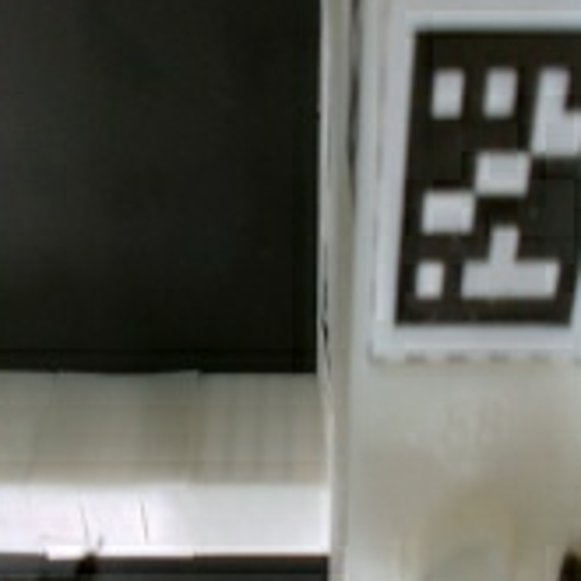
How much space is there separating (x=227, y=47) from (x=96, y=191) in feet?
0.17

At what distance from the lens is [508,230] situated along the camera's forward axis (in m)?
0.06

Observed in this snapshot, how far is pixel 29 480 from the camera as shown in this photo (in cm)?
18.1

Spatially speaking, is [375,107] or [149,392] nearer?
[375,107]

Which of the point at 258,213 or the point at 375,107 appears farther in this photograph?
the point at 258,213

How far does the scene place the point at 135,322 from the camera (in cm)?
19.5

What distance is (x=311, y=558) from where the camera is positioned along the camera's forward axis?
0.779 feet

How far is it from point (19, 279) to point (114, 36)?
6.4 centimetres

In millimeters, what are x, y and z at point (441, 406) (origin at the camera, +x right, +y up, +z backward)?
(17, -7, -61)

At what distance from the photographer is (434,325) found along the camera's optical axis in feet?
0.21

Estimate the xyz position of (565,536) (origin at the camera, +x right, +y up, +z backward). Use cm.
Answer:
(3.4, -1.7, -6.8)

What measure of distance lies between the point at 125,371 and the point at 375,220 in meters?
0.16

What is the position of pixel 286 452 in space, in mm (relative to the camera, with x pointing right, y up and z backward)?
(-1, -31, -186)

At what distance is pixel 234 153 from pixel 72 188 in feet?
0.17

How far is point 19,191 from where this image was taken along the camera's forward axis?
178 millimetres

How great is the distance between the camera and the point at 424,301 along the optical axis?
6.3cm

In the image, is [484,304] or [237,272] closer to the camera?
[484,304]

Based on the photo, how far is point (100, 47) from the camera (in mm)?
160

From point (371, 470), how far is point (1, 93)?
0.476 ft

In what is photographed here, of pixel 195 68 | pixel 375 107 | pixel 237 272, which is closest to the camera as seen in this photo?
pixel 375 107

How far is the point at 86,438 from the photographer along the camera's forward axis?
18.8 centimetres

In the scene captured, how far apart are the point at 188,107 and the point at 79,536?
0.295ft

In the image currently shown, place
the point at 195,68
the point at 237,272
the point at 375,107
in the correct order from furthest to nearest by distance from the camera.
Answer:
the point at 237,272 → the point at 195,68 → the point at 375,107
